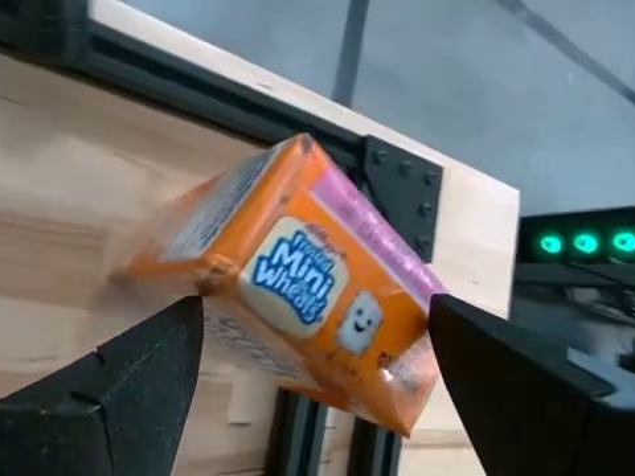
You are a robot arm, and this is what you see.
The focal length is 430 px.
Homework: given the wrist camera view, must the robot's hand move up or down to point directly at the orange cereal box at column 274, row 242? The answer is up.
What lateral offset do the fingertips have to make up to be aligned with the orange cereal box? A rough figure will do. Best guess: 12 mm to the left.
